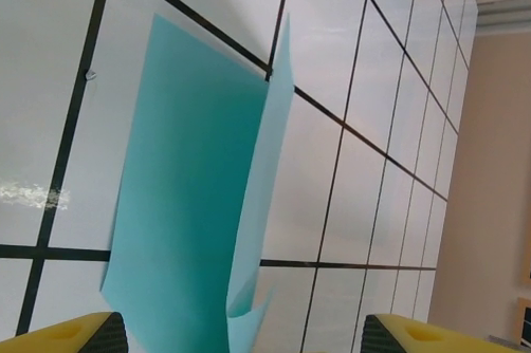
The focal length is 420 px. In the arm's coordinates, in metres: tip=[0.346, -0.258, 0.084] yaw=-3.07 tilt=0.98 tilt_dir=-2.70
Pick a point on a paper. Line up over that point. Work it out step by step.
Paper: pixel (208, 124)
Spot straight below the gripper: (61, 263)
Gap right in the image ≈ 0.072 m
Gap up in the image ≈ 0.045 m
Image right, in the arm's axes = (cos(yaw), sin(yaw)) = (cos(-3.07), sin(-3.07)) = (-0.997, -0.072)
Image up, in the arm's axes = (-sin(yaw), cos(yaw)) = (0.072, -0.997)
Move = gap right · image right + gap up · image up = 0.072 · (-0.997, -0.072) + 0.045 · (0.072, -0.997) = (-0.069, -0.050) m
Target = tip + move = (0.346, -0.258) + (-0.069, -0.050) = (0.277, -0.308) m
Length of the move = √((-0.069)² + (-0.050)²) = 0.085 m
Lined up to begin with (within 0.02 m)? 0.085 ≥ 0.02, so no
